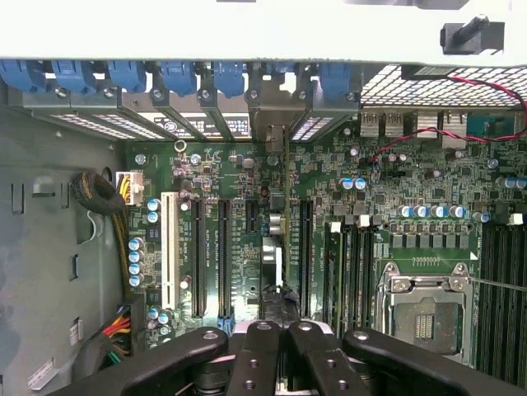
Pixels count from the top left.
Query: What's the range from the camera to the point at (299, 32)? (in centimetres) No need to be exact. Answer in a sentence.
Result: The camera sees the point at (299, 32) at a depth of 9 centimetres.
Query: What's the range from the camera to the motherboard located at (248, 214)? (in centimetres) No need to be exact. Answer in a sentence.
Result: The camera sees the motherboard located at (248, 214) at a depth of 24 centimetres.
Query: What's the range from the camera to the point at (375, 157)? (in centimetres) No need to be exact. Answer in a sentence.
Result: The camera sees the point at (375, 157) at a depth of 23 centimetres.
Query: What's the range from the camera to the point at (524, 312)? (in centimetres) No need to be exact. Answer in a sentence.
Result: The camera sees the point at (524, 312) at a depth of 25 centimetres.
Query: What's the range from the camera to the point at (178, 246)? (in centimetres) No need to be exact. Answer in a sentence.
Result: The camera sees the point at (178, 246) at a depth of 25 centimetres.
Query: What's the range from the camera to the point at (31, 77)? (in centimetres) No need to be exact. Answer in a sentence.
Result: The camera sees the point at (31, 77) at a depth of 12 centimetres.
